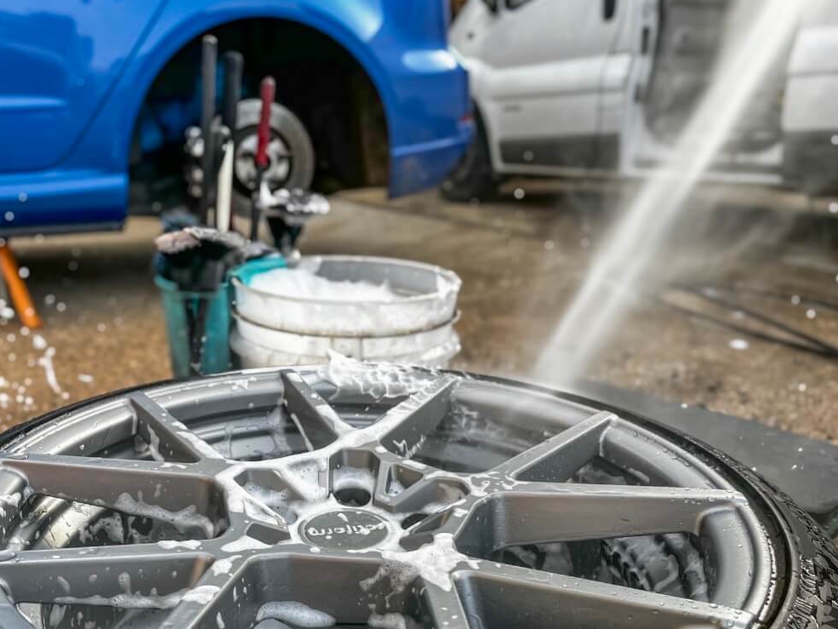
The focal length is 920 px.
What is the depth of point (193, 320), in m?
2.46
